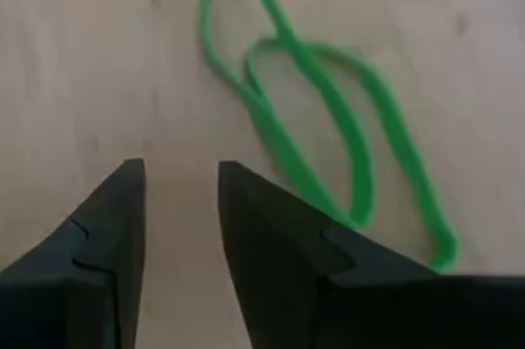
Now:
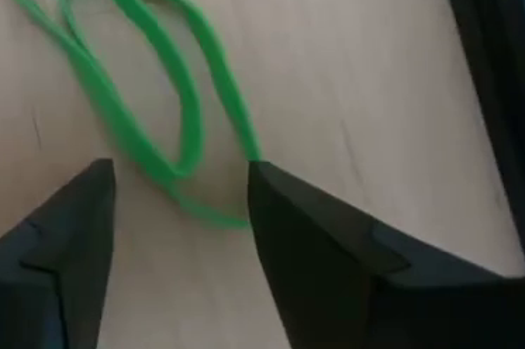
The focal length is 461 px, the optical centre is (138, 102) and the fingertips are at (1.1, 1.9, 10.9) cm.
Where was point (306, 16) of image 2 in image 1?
[476, 71]
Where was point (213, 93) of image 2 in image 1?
[388, 152]
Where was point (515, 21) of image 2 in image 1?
out of view
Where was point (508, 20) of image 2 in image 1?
out of view
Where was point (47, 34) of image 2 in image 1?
[230, 87]
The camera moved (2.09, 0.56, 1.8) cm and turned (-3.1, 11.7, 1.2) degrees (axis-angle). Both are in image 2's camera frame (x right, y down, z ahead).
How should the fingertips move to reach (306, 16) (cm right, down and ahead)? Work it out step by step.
Match in image 1: (476, 71)
Lens distortion: too large to triangulate
Depth by eye ≈ 11.9 cm
Right of the camera = (x - centre x) · depth / focal length = (306 - 138) · 11.9 / 461 = 4.3 cm
Down from the camera = (y - centre y) · depth / focal length = (16 - 102) · 11.9 / 461 = -2.2 cm
From the fingertips = (right, down, depth) - fingertips = (4.3, -2.2, 11.9) - (1.1, 1.9, 10.9) = (3.2, -4.1, 1.0) cm
Between the fingers? no
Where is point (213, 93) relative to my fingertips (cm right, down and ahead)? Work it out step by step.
Match in image 1: (388, 152)
Lens distortion: small
With the camera's turn undone = (388, 152) rotated by (3.1, -11.7, -1.2) degrees = (277, 120)
Shift in x = 277 - 213 = 64 px
Pixels from centre = 277 - 138 = 139 px
Depth = (focal length · move right - pixels from centre · move ahead) / shift = (461 · 2.09 - 139 · 1.8) / 64 = (963.49 - 250.2) / 64 = 713.29 / 64 = 11.1 cm
Right of the camera = (x - centre x) · depth / focal length = (213 - 138) · 11.1 / 461 = 1.8 cm
Down from the camera = (y - centre y) · depth / focal length = (93 - 102) · 11.1 / 461 = -0.2 cm
From the fingertips = (right, down, depth) - fingertips = (1.8, -0.2, 11.1) - (1.1, 1.9, 10.9) = (0.7, -2.1, 0.2) cm
Between the fingers? no
